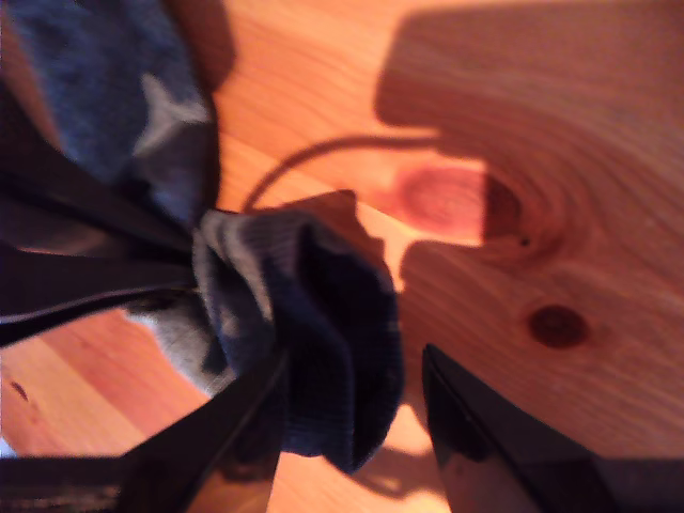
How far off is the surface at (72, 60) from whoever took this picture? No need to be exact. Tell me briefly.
Looks like 19 centimetres.
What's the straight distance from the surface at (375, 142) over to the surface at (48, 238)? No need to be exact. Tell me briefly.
It comes to 11 centimetres.
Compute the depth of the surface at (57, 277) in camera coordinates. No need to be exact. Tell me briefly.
Somewhere near 13 centimetres.
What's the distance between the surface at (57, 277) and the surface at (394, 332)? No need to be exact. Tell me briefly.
Close to 9 centimetres.
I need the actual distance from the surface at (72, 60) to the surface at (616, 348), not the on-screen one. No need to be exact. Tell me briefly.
That's roughly 21 centimetres.
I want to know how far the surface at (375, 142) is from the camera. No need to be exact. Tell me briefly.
It's roughly 14 centimetres from the lens.
